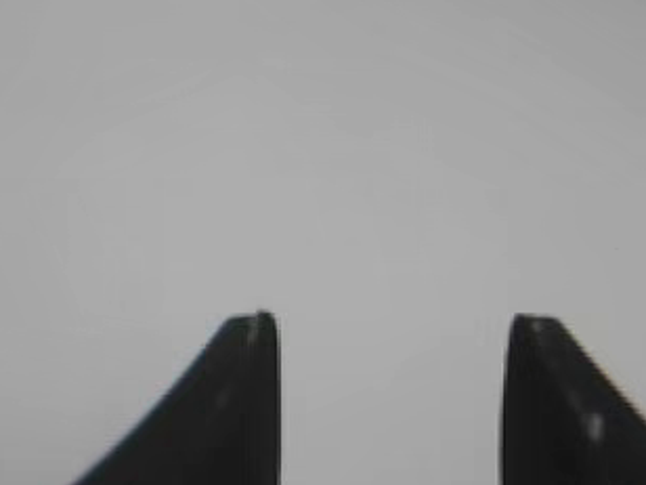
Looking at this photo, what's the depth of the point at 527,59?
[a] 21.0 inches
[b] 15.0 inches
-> [a] 21.0 inches
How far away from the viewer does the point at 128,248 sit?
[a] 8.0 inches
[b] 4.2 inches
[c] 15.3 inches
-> [c] 15.3 inches
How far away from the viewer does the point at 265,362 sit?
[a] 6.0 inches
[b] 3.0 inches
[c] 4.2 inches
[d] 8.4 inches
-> [c] 4.2 inches
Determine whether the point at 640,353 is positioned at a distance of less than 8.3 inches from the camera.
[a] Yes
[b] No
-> [b] No
